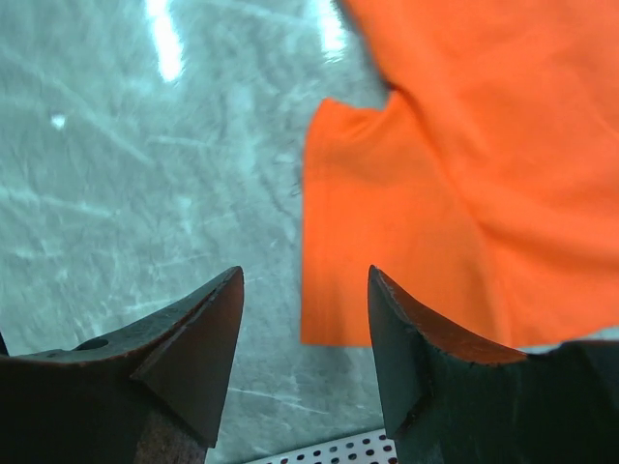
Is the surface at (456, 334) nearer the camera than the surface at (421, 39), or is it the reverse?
Between the surface at (421, 39) and the surface at (456, 334), the nearer to the camera turns out to be the surface at (456, 334).
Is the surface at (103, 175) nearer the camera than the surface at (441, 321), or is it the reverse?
Between the surface at (441, 321) and the surface at (103, 175), the nearer to the camera turns out to be the surface at (441, 321).
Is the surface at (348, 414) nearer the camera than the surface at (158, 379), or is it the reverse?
Between the surface at (158, 379) and the surface at (348, 414), the nearer to the camera turns out to be the surface at (158, 379).
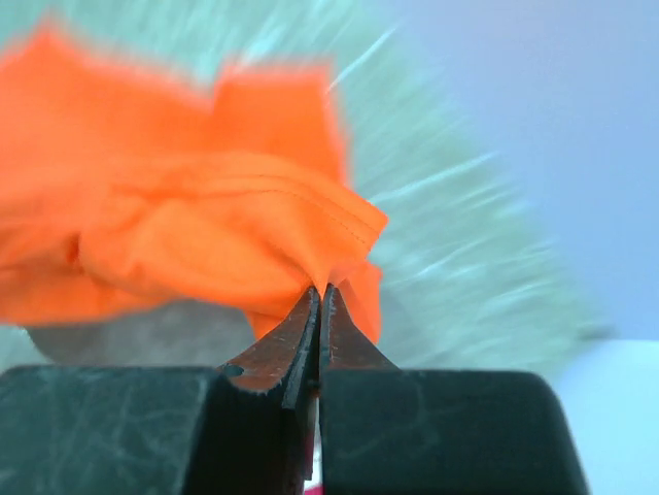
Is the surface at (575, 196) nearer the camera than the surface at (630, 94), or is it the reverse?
Between the surface at (630, 94) and the surface at (575, 196), the nearer to the camera turns out to be the surface at (630, 94).
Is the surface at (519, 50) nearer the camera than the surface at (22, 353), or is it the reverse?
Between the surface at (22, 353) and the surface at (519, 50), the nearer to the camera turns out to be the surface at (22, 353).
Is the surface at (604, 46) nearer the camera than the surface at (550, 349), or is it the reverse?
Between the surface at (550, 349) and the surface at (604, 46), the nearer to the camera turns out to be the surface at (604, 46).
